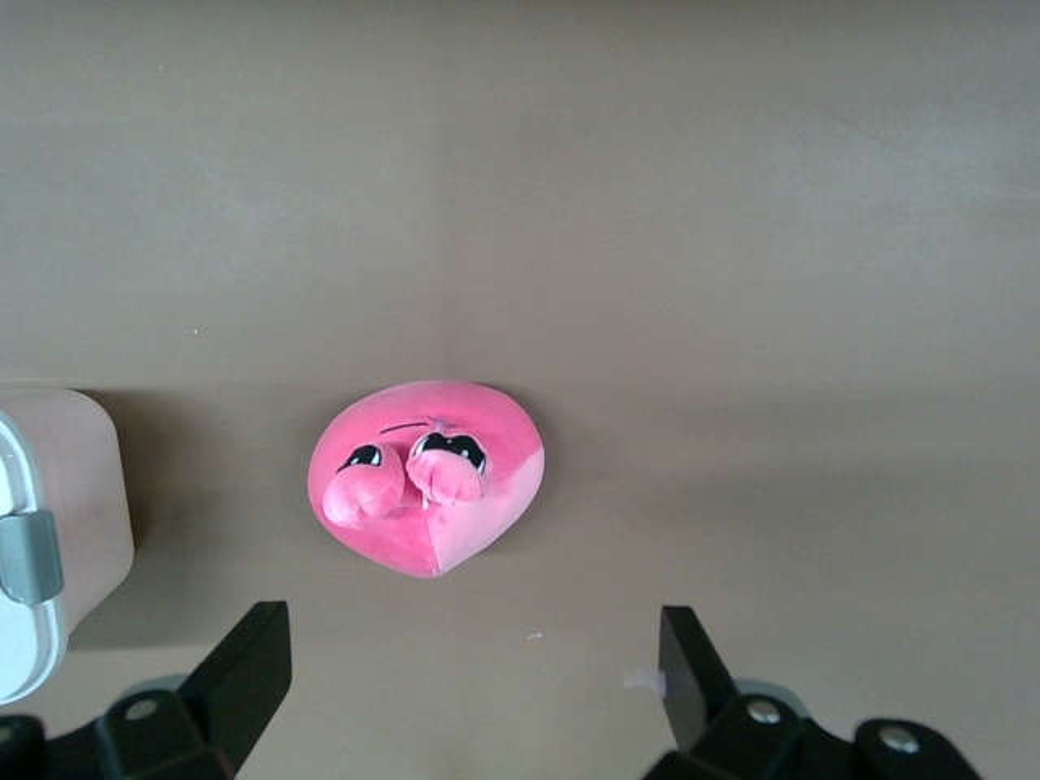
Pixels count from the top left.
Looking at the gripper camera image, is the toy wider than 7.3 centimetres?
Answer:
yep
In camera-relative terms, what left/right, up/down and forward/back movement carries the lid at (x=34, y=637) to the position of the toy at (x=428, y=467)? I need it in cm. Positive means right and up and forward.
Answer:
29, 13, -5
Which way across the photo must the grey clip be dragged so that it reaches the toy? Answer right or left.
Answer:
right
